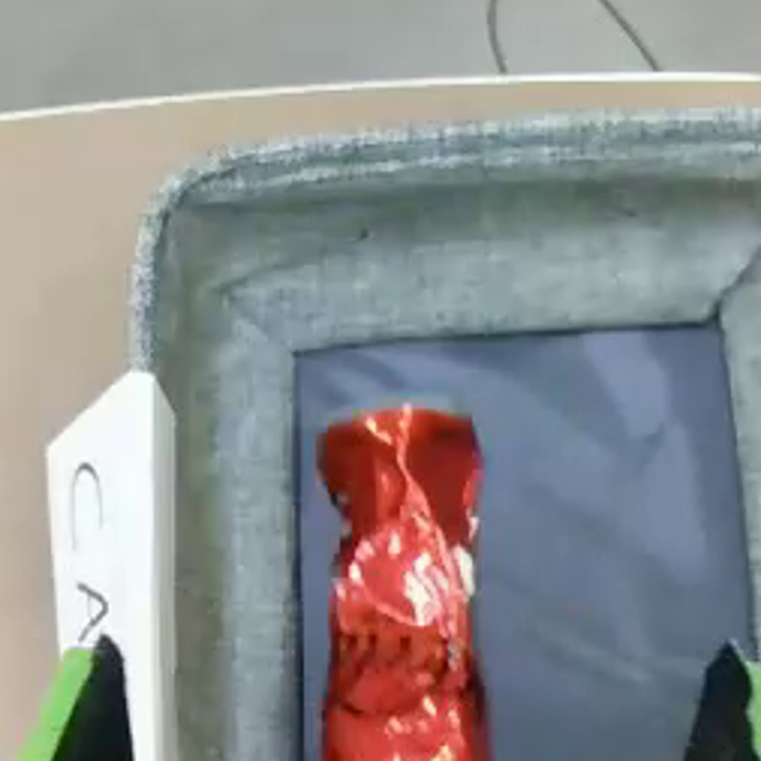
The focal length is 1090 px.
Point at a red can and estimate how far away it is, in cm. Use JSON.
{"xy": [404, 591], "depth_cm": 32.8}
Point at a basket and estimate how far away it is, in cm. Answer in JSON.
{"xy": [506, 181], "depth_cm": 33.3}
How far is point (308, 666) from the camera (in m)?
0.370
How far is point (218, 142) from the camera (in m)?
0.435
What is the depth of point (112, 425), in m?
0.304
